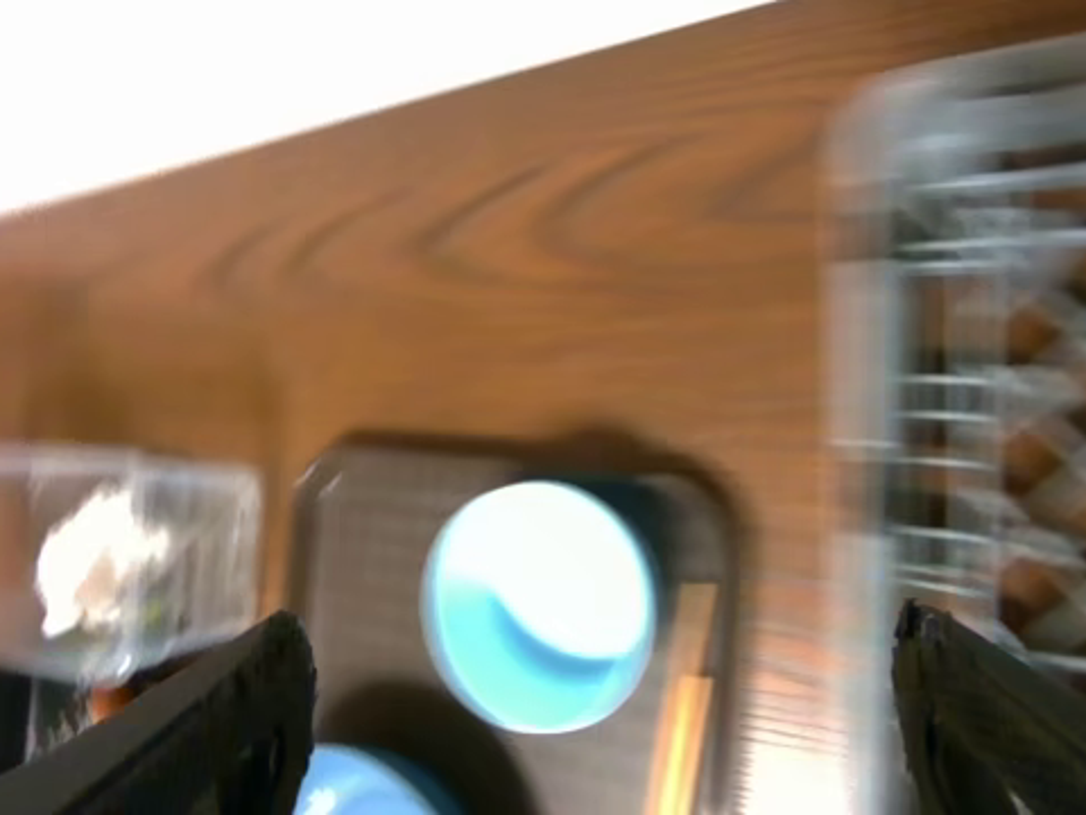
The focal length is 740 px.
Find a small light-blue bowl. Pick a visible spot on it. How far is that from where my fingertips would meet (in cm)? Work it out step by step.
Where the fingertips would meet: at (586, 674), depth ~ 9.5 cm
Small light-blue bowl: at (541, 605), depth ~ 40.9 cm
Ahead = object depth - fingertip depth = 40.9 - 9.5 = 31.4 cm
Right of the fingertips ~ -2.6 cm
Down from the fingertips ~ 7.7 cm
Straight-line distance = sqrt(ahead**2 + right**2 + down**2) = sqrt(31.4**2 + (-2.6)**2 + 7.7**2) = 32.4 cm
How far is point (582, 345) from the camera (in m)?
0.420
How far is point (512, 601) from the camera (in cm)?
41.3
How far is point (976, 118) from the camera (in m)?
0.274
